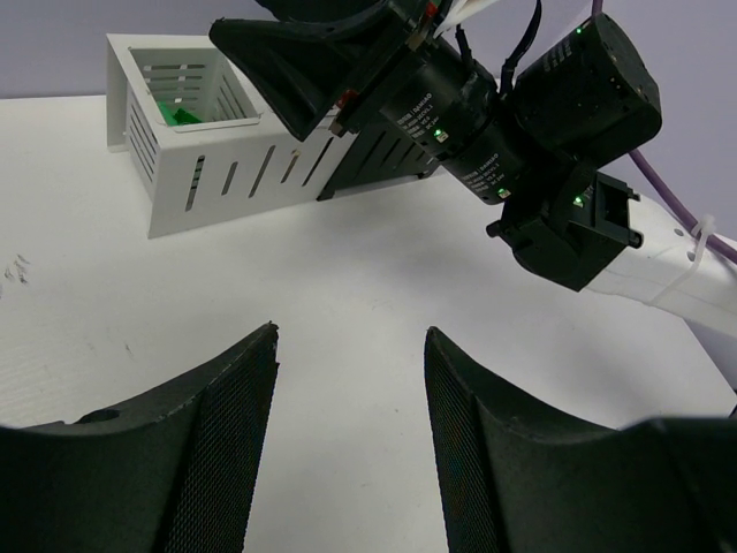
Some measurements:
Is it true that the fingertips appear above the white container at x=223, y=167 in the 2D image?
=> No.
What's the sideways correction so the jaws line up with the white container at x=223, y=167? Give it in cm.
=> Close to 11.5 centimetres left.
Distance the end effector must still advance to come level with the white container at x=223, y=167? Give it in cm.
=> Roughly 22.4 centimetres.
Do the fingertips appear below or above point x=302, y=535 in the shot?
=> In the shot, the fingertips are above point x=302, y=535.
